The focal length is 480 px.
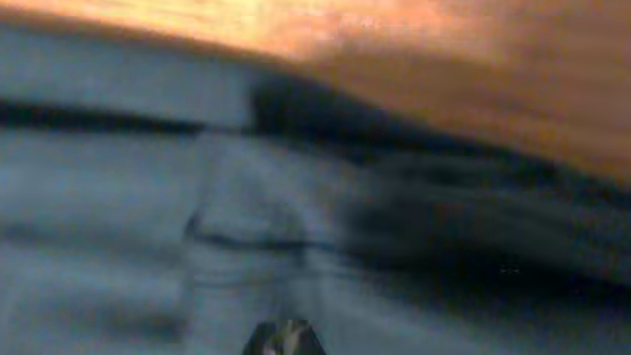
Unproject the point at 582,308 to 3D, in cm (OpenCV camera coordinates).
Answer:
(7.3, 3.6, 13.5)

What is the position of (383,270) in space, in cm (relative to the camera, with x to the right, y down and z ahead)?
(2.1, 2.9, 14.8)

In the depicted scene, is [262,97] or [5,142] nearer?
[262,97]

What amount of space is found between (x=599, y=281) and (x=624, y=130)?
0.134 ft

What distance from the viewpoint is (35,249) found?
18.0 cm

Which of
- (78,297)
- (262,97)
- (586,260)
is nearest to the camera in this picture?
(586,260)

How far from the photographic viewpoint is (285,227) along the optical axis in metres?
0.156

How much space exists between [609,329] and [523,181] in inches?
1.81

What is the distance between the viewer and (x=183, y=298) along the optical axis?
168 mm

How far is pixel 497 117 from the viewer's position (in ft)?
0.450

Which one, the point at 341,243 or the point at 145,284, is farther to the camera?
the point at 145,284

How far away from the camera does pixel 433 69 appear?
140mm

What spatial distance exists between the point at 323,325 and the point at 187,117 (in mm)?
84

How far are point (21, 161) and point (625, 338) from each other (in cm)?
21.0

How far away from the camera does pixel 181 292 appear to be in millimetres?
168

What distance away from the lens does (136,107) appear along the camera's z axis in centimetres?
16.8

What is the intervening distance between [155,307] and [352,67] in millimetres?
111

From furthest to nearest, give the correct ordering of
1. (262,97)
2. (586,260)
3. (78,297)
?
(78,297) → (262,97) → (586,260)

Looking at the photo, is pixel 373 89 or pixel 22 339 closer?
pixel 373 89

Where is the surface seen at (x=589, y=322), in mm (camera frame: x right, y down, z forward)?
(75, 40, 134)

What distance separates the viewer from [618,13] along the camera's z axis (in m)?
0.125

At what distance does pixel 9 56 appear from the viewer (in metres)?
0.181

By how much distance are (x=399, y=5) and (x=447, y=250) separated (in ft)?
0.240
